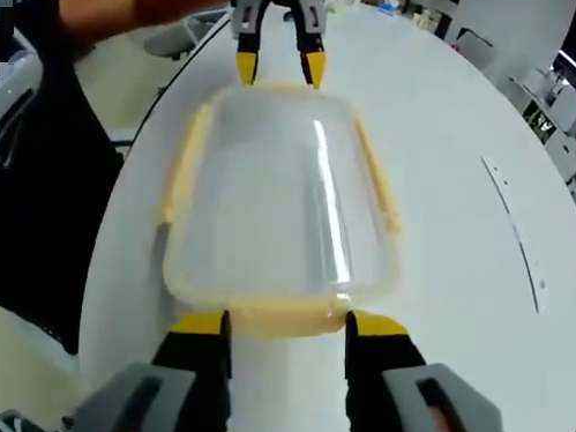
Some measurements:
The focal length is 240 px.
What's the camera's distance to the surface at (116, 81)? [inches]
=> 65.8 inches
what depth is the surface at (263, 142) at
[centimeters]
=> 28.3 centimeters
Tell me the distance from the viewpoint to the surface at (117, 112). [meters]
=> 1.429 meters
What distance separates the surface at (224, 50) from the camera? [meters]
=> 0.430 meters
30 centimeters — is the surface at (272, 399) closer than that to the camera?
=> Yes
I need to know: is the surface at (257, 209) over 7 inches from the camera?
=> Yes
